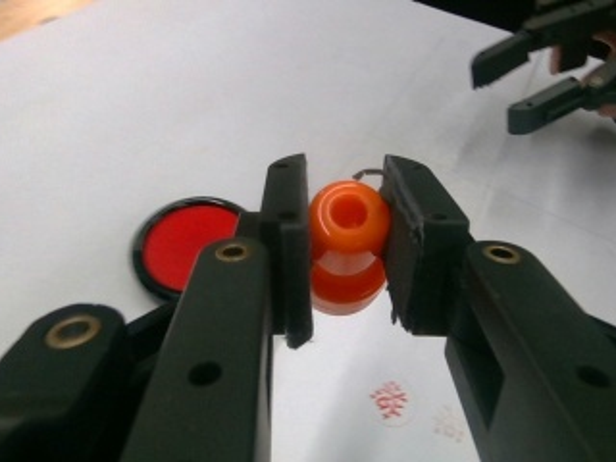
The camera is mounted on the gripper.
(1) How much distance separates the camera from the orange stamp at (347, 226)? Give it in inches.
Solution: Roughly 4.1 inches from the viewpoint.
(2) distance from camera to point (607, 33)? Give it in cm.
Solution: It's roughly 26.5 centimeters from the lens.
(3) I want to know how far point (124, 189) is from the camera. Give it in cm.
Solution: 25.3 centimeters.
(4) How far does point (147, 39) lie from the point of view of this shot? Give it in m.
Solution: It's about 0.357 meters away.
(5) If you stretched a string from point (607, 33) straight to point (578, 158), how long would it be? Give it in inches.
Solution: I'd say 3.5 inches.
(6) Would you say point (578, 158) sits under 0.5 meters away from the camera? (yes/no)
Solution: Yes
